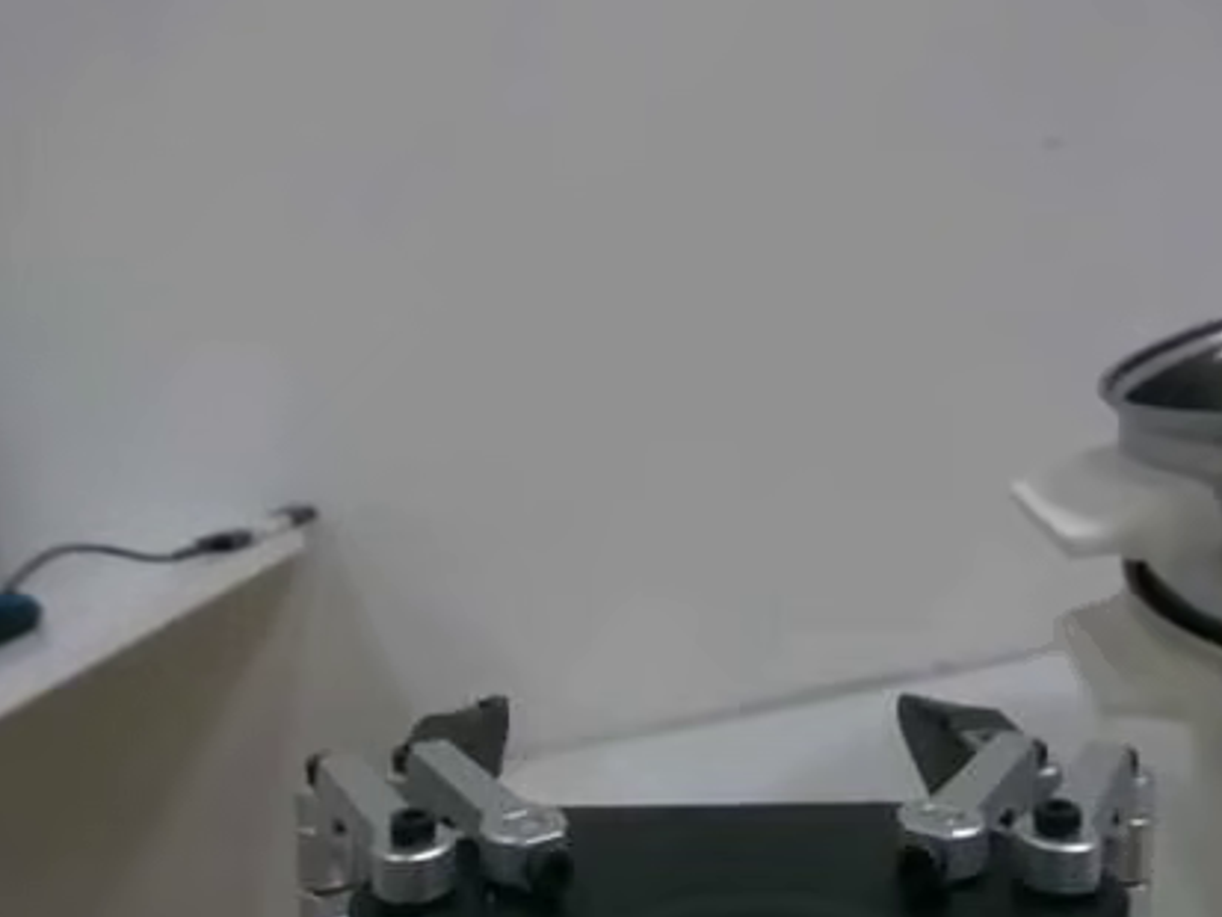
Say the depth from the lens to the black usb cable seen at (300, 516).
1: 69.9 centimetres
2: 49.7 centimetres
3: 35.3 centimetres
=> 1
